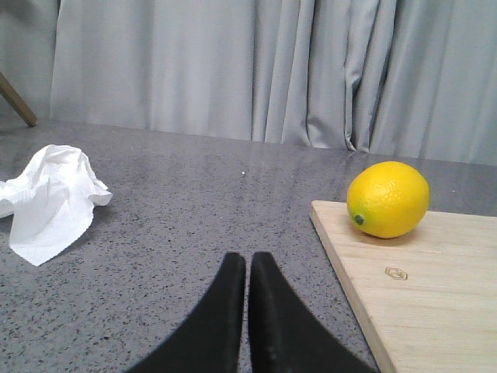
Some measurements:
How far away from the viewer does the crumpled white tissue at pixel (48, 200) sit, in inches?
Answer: Looks like 13.5 inches.
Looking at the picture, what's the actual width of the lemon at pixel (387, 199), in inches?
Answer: Roughly 2.8 inches.
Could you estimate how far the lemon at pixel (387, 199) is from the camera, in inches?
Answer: It's about 12.9 inches away.
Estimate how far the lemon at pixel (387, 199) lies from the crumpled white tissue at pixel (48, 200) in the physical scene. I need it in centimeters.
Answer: Estimated: 29.5 centimeters.
